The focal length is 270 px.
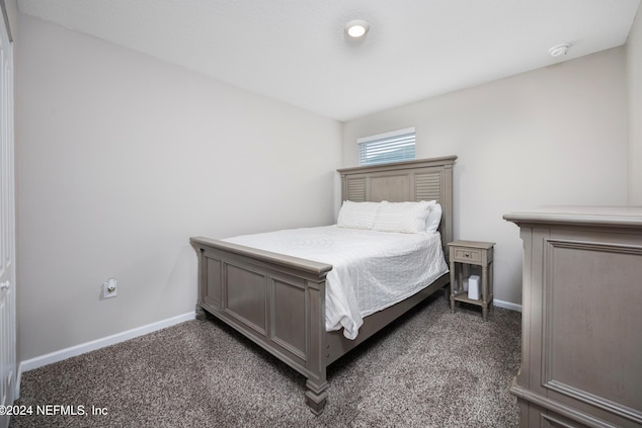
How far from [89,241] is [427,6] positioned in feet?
9.58

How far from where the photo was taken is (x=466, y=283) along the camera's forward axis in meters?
2.96

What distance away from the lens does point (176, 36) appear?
2049 mm

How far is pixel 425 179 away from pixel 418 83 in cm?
105

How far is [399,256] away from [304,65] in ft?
6.30

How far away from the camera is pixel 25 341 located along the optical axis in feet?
5.84

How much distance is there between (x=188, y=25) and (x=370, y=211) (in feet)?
7.95

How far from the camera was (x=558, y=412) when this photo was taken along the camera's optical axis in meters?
0.99

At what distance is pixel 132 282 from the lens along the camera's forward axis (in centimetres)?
222

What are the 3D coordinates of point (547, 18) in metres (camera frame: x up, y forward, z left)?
(1.36, 1.86, -1.57)

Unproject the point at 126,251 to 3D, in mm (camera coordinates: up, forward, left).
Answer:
(-308, 2191, 1600)

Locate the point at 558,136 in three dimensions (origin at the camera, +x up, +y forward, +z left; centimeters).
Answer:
(71, 246, -218)

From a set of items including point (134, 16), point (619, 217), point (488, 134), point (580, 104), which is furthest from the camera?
point (488, 134)

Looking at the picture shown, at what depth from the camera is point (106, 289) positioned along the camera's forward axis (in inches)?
82.6

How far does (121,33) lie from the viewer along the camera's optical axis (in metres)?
2.01

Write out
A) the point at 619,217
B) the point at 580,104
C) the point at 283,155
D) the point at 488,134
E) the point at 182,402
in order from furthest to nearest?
the point at 283,155, the point at 488,134, the point at 580,104, the point at 182,402, the point at 619,217

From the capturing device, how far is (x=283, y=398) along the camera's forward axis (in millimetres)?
1507

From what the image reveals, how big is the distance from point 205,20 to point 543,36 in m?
2.53

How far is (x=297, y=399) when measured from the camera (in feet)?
4.91

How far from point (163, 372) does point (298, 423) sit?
100 cm

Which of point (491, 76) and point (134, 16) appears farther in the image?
point (491, 76)

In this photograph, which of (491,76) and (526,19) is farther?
(491,76)

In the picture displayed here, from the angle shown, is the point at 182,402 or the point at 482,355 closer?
the point at 182,402
